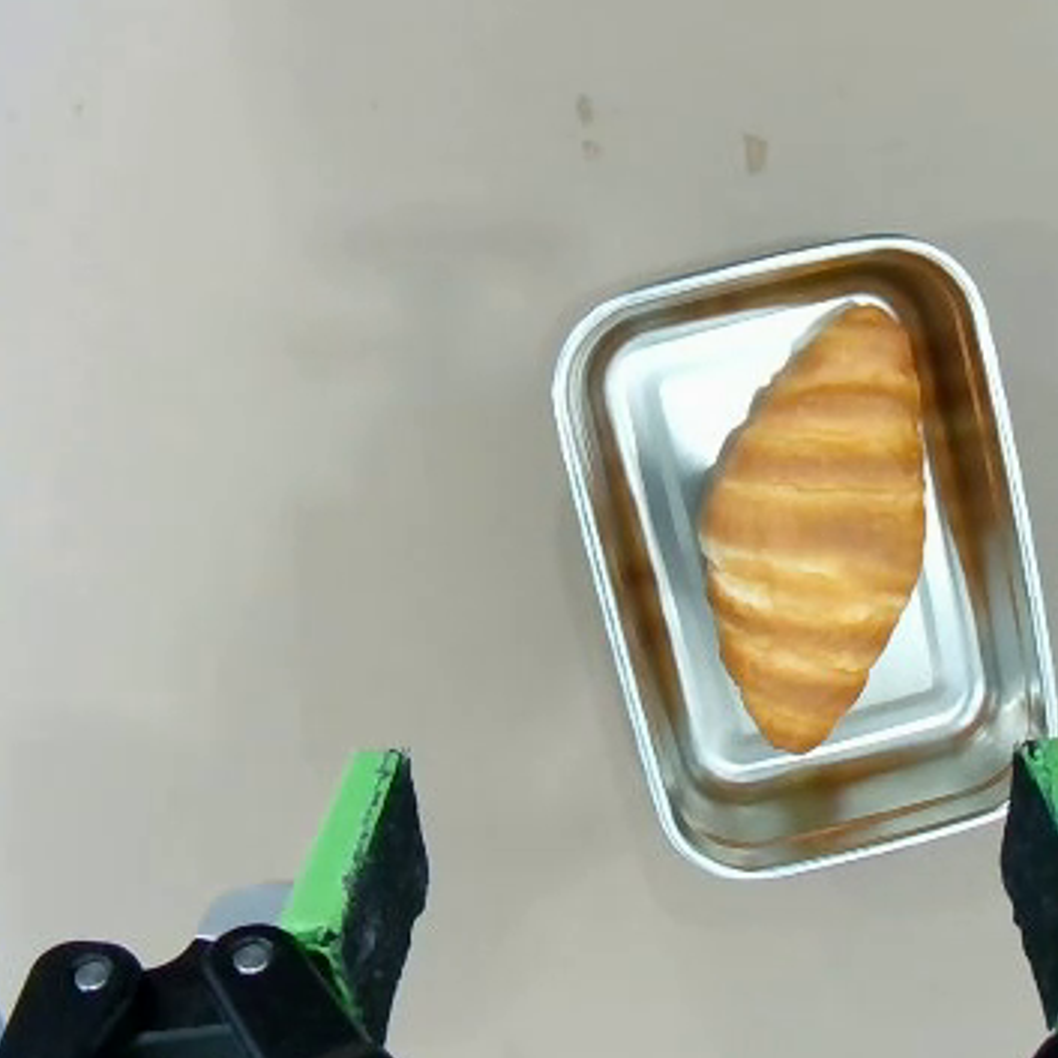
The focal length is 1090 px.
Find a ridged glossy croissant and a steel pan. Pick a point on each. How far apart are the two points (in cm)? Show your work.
Ridged glossy croissant: pixel (816, 523), depth ≈ 32.0 cm
Steel pan: pixel (621, 633), depth ≈ 34.2 cm
Gap across the image ≈ 6.9 cm
Depth gap = 34.2 - 32.0 = 2.2 cm
Total distance = sqrt(gap across the image^2 + depth gap^2) = sqrt(6.9^2 + 2.2^2) = 7.2 cm
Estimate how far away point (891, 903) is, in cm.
38.2
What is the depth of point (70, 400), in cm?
35.7
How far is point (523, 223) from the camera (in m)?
0.35
